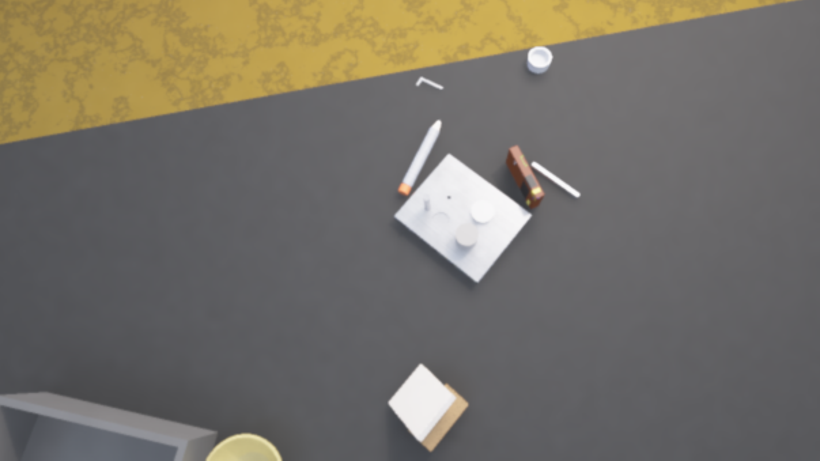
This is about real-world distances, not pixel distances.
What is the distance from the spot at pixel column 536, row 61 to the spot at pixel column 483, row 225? 277 mm
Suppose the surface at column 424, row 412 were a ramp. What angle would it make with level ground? 45°
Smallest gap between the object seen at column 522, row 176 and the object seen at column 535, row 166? 17 mm
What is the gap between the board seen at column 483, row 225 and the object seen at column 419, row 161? 8 mm
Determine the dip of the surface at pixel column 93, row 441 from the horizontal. 0°
